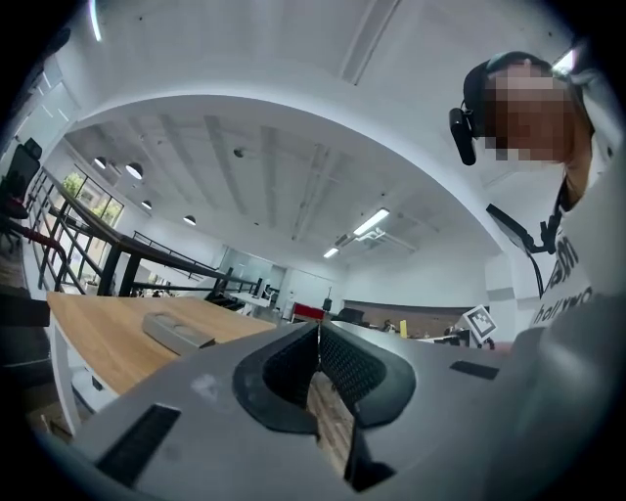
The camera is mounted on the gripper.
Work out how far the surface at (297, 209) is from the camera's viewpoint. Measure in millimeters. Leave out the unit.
4629
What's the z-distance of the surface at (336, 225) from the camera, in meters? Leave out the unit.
4.737
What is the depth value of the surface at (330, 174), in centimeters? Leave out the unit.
296.5
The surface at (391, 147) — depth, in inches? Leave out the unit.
35.4
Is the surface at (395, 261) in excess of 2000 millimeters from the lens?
yes
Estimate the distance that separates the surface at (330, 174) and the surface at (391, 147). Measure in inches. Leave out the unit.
88.7
